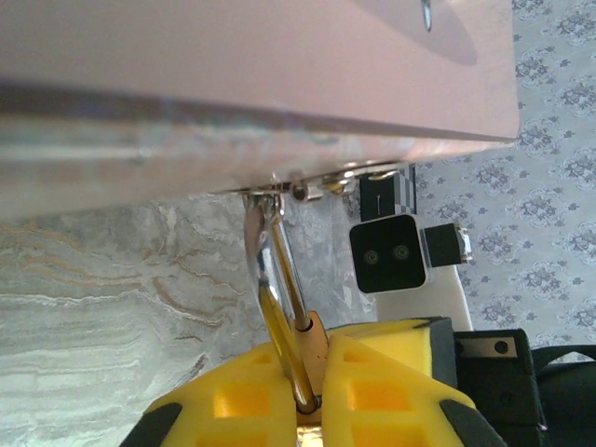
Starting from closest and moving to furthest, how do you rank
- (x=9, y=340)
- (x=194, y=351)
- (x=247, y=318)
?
1. (x=9, y=340)
2. (x=194, y=351)
3. (x=247, y=318)

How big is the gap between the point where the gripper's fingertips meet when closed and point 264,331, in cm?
14.0

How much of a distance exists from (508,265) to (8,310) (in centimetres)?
65.7

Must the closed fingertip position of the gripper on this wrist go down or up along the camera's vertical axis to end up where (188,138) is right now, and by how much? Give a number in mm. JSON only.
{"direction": "up", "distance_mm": 46}

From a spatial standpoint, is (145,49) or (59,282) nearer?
(145,49)

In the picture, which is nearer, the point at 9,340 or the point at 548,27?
the point at 9,340

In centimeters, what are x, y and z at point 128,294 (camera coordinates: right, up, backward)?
(-6.6, -2.7, -13.7)

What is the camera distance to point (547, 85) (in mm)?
590

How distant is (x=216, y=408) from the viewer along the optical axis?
62mm

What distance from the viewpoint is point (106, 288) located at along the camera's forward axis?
0.423 feet

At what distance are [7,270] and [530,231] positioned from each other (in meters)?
0.668

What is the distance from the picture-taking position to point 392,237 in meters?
0.205

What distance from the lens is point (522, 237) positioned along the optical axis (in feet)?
1.951

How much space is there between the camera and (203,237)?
178 mm

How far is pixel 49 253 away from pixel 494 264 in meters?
0.642

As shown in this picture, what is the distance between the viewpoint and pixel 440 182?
65.0cm

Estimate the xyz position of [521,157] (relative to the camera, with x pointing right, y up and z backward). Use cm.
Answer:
(36.4, 11.0, -60.1)

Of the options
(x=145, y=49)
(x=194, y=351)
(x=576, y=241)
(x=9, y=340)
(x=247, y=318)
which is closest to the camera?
(x=145, y=49)

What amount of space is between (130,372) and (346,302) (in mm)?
267

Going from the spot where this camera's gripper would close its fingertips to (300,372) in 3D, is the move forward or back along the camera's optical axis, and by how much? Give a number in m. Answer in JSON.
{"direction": "back", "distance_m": 0.022}

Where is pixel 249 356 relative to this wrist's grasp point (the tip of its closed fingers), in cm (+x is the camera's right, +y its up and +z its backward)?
(-1.3, 0.6, 1.2)

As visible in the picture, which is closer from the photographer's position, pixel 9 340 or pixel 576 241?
pixel 9 340

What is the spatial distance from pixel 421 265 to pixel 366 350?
0.407 feet

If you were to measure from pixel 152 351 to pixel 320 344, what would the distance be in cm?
9.2

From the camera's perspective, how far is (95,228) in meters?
0.126

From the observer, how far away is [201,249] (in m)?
0.176

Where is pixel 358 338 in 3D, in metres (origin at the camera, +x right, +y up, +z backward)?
(0.019, -0.040, -0.127)
